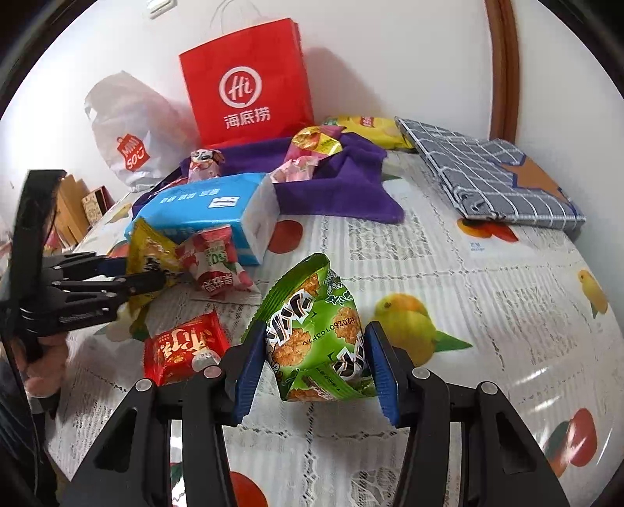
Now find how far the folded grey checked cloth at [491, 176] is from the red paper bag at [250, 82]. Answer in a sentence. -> The distance of the red paper bag at [250, 82] from the folded grey checked cloth at [491, 176] is about 42.5 centimeters.
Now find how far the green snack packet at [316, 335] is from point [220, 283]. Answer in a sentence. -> The distance of point [220, 283] from the green snack packet at [316, 335] is about 10.9 centimeters.
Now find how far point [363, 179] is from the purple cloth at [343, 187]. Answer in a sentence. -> The distance of the purple cloth at [343, 187] from point [363, 179] is about 2.7 centimeters.
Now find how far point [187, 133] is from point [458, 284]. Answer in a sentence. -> The distance of point [458, 284] from point [187, 133] is about 55.7 centimeters.
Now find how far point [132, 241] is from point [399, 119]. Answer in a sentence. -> The distance of point [399, 119] from point [132, 241] is about 44.3 centimeters.
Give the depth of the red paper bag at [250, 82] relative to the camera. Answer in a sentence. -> The red paper bag at [250, 82] is at a depth of 32.0 centimeters.
